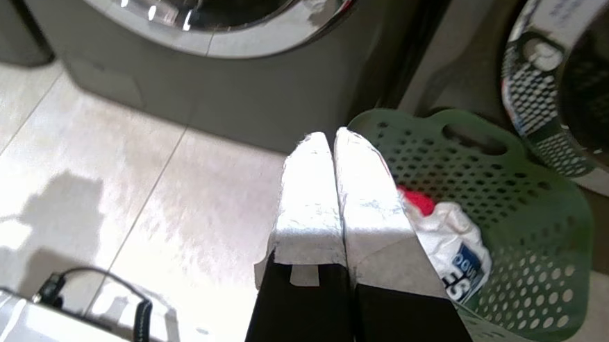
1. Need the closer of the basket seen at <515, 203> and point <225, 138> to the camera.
basket seen at <515, 203>
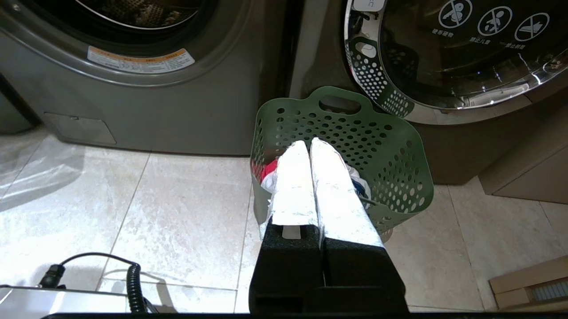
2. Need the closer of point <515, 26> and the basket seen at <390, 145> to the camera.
point <515, 26>
